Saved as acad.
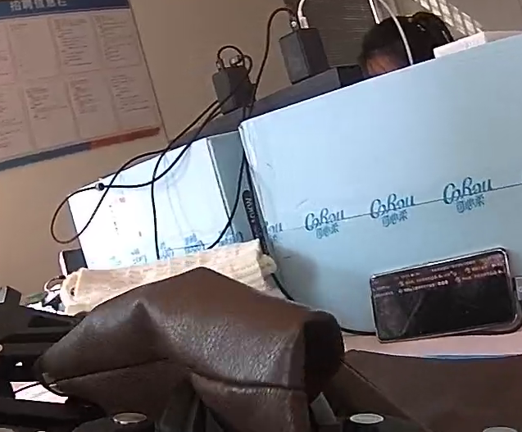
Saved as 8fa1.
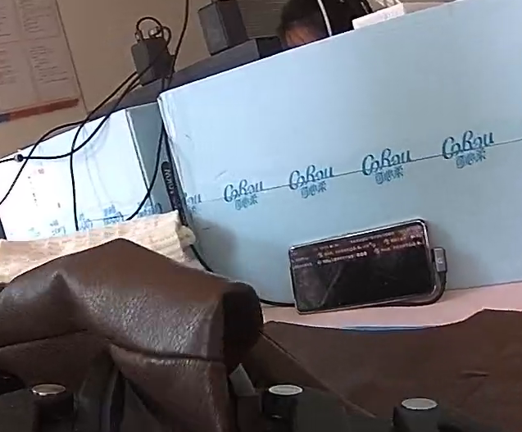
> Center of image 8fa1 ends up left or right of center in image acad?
right
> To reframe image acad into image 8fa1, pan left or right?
right
